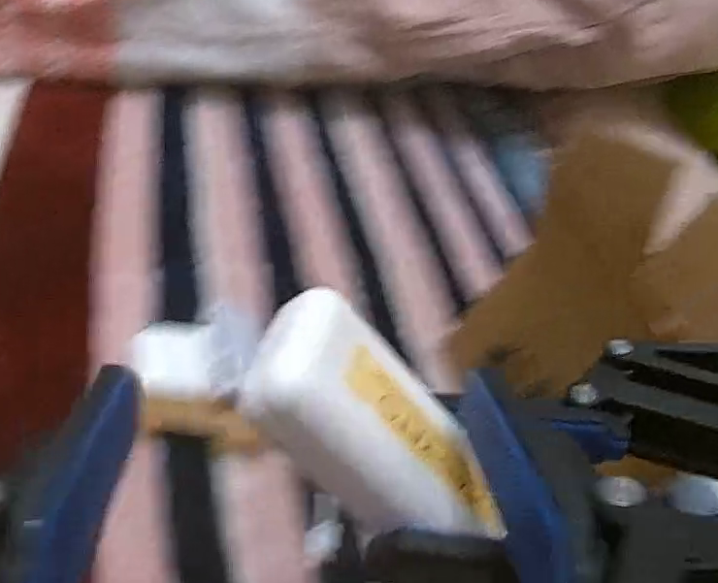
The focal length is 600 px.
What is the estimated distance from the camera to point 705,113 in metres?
0.730

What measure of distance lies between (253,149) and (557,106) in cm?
44.3

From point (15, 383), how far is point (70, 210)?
0.129m

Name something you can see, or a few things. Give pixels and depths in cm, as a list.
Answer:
- open cardboard box (673,260): 39.0 cm

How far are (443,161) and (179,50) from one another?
0.916ft

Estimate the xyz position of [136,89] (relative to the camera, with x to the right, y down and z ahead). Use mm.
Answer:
(-183, -165, 446)

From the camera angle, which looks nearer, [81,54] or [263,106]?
[81,54]

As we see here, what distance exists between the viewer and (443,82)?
0.709m

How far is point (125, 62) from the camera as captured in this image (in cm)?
42.5

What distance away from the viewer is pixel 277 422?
11.6 centimetres

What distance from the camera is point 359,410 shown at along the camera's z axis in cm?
12.7

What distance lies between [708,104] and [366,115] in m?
0.530

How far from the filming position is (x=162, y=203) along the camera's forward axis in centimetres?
38.1

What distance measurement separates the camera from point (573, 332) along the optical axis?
301mm

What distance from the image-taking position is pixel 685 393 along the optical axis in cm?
17.2

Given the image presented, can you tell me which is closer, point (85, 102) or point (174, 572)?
point (174, 572)

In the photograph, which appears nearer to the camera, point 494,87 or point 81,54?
point 81,54

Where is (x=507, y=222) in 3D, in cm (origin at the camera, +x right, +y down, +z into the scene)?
(14.4, -6.4, 55.8)
